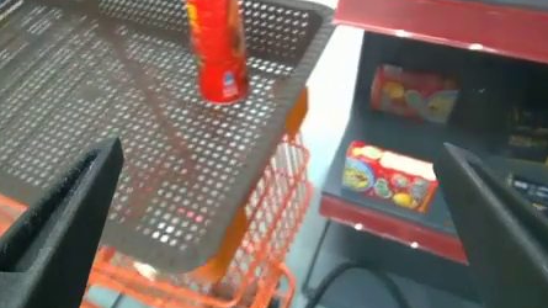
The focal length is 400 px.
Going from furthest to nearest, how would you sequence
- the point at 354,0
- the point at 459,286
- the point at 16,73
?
the point at 459,286 → the point at 16,73 → the point at 354,0

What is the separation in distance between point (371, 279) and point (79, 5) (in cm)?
83.5

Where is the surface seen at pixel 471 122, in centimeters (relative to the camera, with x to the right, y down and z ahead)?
(36.3, -5.7, 78.3)

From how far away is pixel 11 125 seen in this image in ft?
1.566

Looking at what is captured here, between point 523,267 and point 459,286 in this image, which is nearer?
point 523,267

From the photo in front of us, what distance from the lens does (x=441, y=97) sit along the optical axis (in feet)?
2.445

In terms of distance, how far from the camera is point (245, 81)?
0.474 m

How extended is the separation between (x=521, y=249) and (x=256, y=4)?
467mm

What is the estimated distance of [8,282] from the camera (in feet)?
0.232

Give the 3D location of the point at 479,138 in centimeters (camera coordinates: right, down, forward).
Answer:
(37.9, -2.7, 78.3)

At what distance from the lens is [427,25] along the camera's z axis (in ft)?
1.328

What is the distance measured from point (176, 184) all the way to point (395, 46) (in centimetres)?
49.1

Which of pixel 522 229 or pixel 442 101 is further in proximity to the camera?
pixel 442 101

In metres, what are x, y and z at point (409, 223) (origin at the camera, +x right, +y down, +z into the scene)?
(0.226, 0.117, 0.694)

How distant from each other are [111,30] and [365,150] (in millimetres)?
427

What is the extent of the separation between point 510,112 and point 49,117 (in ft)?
2.315

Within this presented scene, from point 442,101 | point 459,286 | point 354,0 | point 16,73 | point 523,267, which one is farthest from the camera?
point 459,286

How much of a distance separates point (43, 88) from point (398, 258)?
844 mm

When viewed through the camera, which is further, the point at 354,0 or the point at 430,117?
the point at 430,117

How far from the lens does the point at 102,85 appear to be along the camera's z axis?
518mm

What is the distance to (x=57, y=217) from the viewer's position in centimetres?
8.9

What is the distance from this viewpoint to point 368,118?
816 mm

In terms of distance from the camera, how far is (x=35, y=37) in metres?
0.576
